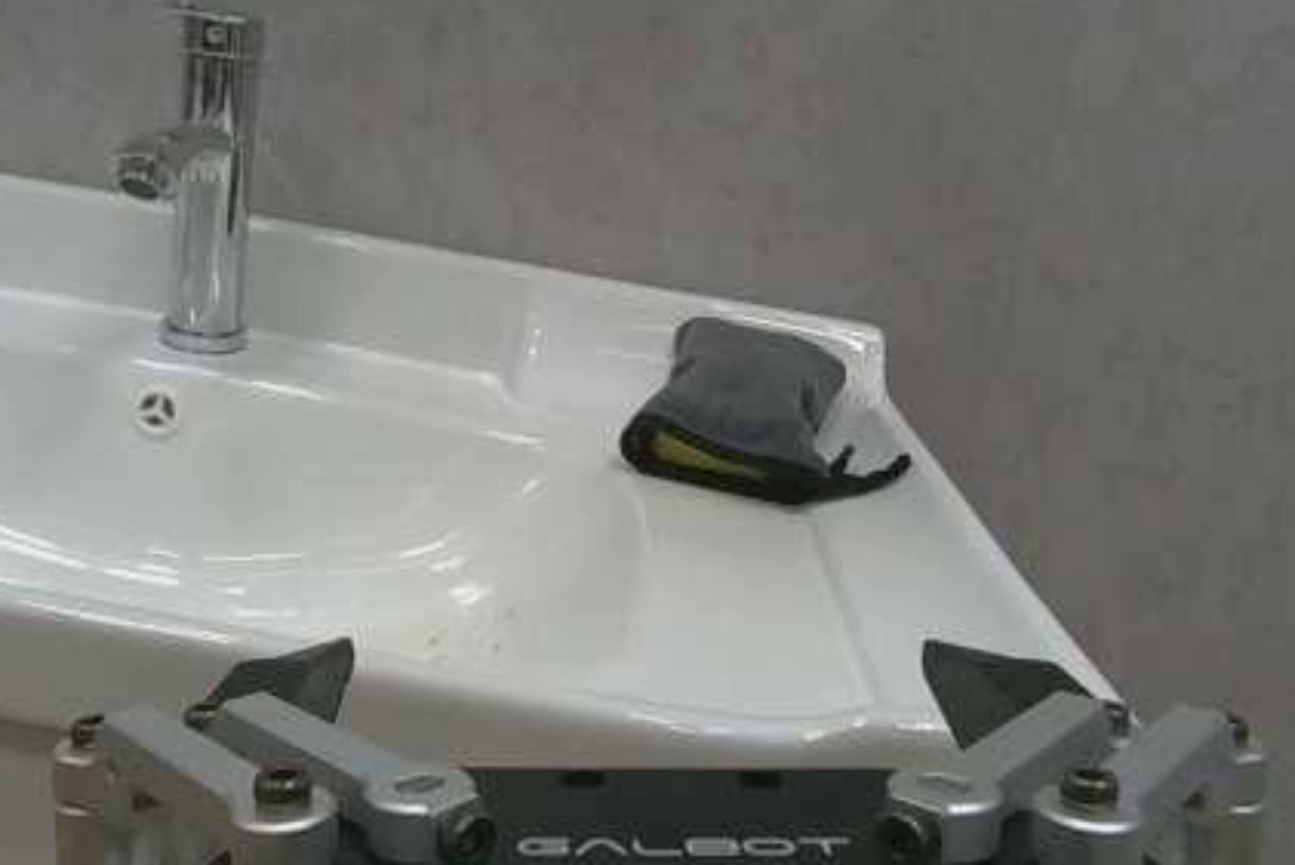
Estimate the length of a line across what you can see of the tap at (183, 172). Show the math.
Actual size ≈ 19.1 cm
Edges: (174, 345), (192, 7)
Size in the image = √((192 − 174)² + (345 − 7)²) = 338 px
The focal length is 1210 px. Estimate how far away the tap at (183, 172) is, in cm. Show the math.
Depth = focal length × actual size ÷ size in the image = 1210 × 19.1 ÷ 338 = 68.4 cm
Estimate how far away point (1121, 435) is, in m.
0.77
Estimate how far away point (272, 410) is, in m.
0.66
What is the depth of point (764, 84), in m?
0.72
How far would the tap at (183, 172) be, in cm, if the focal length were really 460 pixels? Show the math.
Depth = focal length × actual size ÷ size in the image = 460 × 19.1 ÷ 338 = 26.0 cm
